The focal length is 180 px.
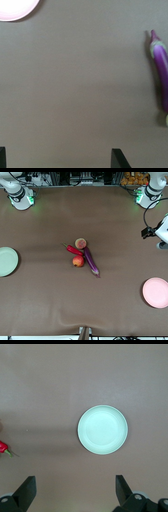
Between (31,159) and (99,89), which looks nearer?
(99,89)

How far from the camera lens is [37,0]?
43.6 cm

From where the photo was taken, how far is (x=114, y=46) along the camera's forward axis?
0.508m

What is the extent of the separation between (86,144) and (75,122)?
0.090m

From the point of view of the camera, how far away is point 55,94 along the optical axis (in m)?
0.531

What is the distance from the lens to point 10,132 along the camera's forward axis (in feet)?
1.818

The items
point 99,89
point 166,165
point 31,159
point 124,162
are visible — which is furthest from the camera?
point 166,165

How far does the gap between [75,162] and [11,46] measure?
16.79 inches

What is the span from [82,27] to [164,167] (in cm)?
55.7

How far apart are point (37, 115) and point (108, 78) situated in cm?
24.3

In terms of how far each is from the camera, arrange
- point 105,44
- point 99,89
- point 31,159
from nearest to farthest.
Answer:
point 105,44
point 99,89
point 31,159

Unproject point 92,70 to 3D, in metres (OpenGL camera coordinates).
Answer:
(0.024, 0.038, -0.522)

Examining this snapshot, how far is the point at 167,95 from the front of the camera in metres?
0.524

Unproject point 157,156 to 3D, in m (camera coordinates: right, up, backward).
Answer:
(0.253, -0.249, -0.624)

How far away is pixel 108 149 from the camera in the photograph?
0.600 meters

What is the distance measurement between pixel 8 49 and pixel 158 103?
1.556ft

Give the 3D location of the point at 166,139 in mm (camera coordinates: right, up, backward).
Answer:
(273, -186, -608)

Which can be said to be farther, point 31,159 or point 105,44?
point 31,159

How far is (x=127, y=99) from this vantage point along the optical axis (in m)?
0.556

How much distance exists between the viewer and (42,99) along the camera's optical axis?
53.2 cm

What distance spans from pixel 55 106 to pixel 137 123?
0.267 meters

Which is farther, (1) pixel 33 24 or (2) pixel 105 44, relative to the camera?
(2) pixel 105 44

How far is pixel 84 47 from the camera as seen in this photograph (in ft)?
1.645
